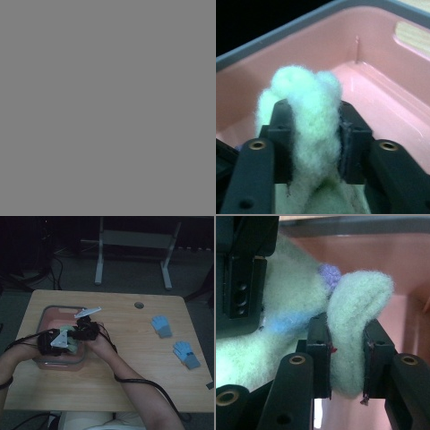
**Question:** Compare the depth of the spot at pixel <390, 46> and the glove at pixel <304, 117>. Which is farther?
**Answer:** the spot at pixel <390, 46>

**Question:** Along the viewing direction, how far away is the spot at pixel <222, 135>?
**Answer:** ~22.2 centimeters

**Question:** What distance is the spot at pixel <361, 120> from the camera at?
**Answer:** ~8.4 centimeters

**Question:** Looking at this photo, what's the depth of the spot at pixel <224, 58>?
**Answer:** ~18.0 centimeters

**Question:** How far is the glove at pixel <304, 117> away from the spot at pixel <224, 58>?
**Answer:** ~14.7 centimeters

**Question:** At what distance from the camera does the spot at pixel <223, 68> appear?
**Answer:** ~18.3 centimeters

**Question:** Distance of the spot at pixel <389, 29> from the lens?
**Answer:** ~22.2 centimeters

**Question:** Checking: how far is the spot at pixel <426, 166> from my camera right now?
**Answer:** ~19.4 centimeters

